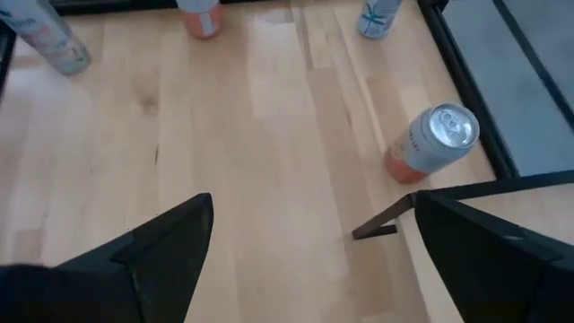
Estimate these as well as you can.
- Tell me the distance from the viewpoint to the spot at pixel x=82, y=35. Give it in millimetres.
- It's 493 millimetres away.
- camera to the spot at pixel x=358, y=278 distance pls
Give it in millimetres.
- About 362 millimetres from the camera.
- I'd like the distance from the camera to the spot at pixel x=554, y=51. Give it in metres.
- The depth is 1.618 metres.
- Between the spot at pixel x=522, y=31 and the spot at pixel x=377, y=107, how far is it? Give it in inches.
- It comes to 72.5 inches.
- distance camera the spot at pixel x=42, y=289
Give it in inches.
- Looks like 1.6 inches.
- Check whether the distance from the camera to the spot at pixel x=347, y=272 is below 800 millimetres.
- Yep
